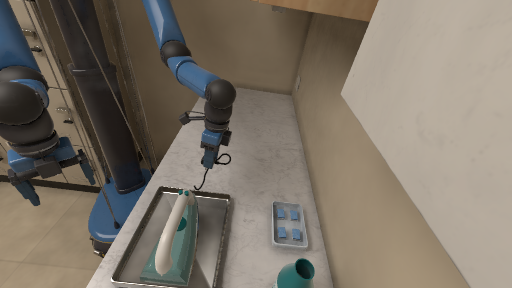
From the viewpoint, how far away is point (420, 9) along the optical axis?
202mm

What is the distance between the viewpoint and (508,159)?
120mm

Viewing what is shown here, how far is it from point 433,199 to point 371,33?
0.229m

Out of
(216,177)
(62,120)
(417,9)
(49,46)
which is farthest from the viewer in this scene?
(62,120)

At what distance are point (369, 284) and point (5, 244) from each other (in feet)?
6.555

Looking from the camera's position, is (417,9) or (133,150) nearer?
(417,9)

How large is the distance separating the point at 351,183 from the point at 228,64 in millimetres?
1220

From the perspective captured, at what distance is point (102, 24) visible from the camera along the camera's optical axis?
127.7 cm

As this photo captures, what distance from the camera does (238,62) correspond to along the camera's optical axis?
1478mm

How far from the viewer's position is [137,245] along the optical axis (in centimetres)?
59.4

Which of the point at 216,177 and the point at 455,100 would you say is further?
the point at 216,177

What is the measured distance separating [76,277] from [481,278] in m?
1.742

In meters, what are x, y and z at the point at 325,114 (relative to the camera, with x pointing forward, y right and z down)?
(0.841, 0.276, -0.117)

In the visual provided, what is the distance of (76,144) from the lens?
1330 mm

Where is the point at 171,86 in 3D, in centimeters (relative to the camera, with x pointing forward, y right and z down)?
(160.6, -64.2, -43.7)

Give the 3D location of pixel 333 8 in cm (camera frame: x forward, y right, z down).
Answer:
(43.1, 15.8, -27.6)

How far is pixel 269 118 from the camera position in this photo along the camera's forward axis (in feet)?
4.170

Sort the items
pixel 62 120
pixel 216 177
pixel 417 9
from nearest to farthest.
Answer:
pixel 417 9
pixel 216 177
pixel 62 120

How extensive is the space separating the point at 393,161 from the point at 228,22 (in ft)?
4.604

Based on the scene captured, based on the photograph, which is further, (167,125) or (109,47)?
(167,125)

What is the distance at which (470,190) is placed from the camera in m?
0.137

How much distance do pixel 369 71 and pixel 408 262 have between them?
32.5cm

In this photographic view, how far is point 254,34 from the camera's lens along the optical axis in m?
1.368
